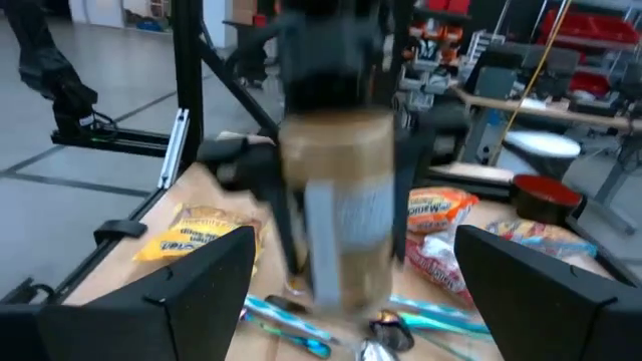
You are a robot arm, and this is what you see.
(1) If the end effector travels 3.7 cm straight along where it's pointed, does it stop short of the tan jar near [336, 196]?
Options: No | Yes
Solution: Yes
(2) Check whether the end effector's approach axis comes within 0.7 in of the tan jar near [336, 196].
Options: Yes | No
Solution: Yes
